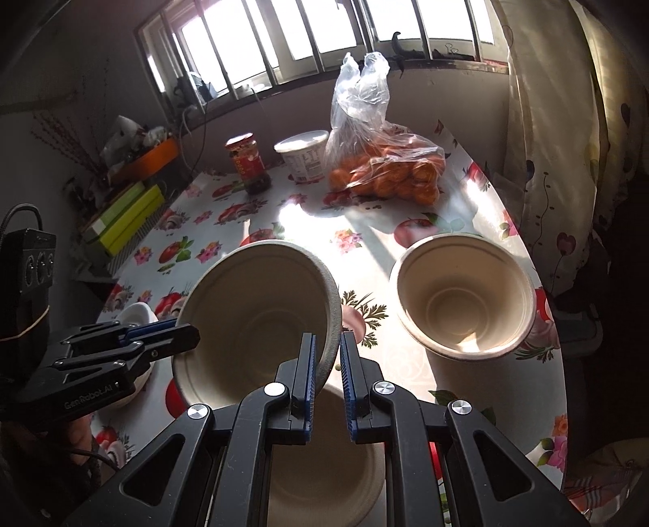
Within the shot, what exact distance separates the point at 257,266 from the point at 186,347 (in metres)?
0.080

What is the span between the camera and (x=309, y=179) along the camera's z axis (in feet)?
1.636

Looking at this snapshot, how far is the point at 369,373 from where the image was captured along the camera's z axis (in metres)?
0.089

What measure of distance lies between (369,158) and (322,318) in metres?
0.318

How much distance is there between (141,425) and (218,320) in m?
0.215

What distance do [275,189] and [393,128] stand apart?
0.286 m

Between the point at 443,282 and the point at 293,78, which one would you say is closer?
the point at 443,282

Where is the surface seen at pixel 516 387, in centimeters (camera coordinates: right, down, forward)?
(16.5, 9.7, 15.0)

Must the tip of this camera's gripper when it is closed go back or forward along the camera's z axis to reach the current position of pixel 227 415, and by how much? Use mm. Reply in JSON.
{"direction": "back", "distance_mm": 61}

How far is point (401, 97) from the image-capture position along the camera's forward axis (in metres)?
0.484

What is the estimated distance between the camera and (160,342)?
0.137m

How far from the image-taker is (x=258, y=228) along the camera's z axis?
42.3 centimetres

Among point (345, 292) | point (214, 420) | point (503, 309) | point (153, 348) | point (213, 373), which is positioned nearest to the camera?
point (214, 420)

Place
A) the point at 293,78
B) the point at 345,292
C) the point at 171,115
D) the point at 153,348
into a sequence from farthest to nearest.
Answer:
the point at 171,115, the point at 293,78, the point at 345,292, the point at 153,348

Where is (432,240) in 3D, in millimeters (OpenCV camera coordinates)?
(103, -33, 221)

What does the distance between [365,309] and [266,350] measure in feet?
0.384

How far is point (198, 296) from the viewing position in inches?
6.86

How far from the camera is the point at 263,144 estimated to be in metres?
0.671

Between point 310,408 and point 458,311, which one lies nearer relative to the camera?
point 310,408

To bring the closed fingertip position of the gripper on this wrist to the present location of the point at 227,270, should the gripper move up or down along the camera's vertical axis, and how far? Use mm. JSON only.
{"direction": "up", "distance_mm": 40}

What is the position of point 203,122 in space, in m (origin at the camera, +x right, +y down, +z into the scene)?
(-0.397, -0.505, 0.640)

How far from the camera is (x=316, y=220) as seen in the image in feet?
1.286

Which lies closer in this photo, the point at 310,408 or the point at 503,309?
the point at 310,408

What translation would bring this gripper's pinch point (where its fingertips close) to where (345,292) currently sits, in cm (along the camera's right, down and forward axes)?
(2.3, -1.7, 14.7)

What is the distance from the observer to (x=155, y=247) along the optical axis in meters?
0.517

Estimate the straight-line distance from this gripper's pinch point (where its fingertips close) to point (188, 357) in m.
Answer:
0.106

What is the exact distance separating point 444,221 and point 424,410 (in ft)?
0.998
